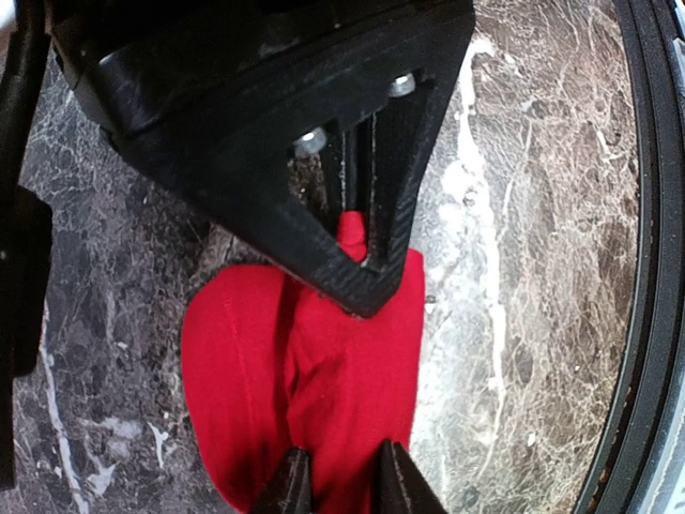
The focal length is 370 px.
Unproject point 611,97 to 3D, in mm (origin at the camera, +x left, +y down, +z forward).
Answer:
(-137, -79, 133)

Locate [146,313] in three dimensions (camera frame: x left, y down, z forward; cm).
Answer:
(6.4, 1.8, 11.3)

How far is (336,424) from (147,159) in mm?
76

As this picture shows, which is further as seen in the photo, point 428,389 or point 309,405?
point 428,389

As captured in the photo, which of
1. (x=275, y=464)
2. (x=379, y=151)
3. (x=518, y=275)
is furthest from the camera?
(x=518, y=275)

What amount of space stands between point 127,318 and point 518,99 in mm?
171

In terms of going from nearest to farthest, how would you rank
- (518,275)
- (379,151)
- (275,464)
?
(379,151) < (275,464) < (518,275)

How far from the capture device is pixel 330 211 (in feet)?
0.325

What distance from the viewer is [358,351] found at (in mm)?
95

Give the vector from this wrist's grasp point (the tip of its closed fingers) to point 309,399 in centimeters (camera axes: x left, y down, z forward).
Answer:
(0.8, -1.4, 0.3)

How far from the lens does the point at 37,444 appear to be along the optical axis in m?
0.105

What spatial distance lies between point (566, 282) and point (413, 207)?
0.274ft

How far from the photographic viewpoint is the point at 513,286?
4.81 inches

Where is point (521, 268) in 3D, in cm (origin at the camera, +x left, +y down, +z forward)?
(-6.9, 0.3, 12.3)

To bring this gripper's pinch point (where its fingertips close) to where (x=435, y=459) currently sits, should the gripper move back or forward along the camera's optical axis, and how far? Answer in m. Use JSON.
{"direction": "forward", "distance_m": 0.025}

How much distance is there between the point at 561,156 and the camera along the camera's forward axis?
0.420 ft

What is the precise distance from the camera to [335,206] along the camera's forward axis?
3.81 inches

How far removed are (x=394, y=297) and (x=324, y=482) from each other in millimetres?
55

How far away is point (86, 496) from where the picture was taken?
10.5 centimetres

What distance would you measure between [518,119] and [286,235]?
0.393 feet

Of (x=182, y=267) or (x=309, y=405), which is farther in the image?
(x=182, y=267)

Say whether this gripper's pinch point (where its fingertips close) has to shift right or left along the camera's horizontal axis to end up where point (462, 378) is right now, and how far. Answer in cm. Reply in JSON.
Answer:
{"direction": "right", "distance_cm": 4.3}

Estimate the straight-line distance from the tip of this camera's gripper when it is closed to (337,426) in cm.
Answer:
1.1

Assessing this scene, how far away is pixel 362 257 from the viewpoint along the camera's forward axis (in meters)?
0.094

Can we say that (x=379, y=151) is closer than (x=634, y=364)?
Yes

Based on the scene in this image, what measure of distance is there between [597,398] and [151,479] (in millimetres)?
182

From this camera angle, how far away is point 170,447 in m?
0.110
